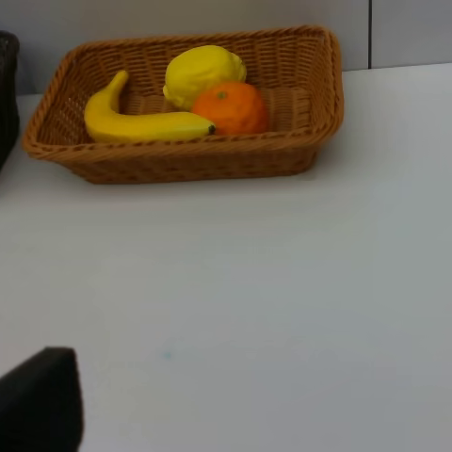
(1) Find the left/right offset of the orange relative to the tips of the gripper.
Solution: 5.6 cm to the left or so.
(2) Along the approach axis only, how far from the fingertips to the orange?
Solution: Still 43.5 cm.
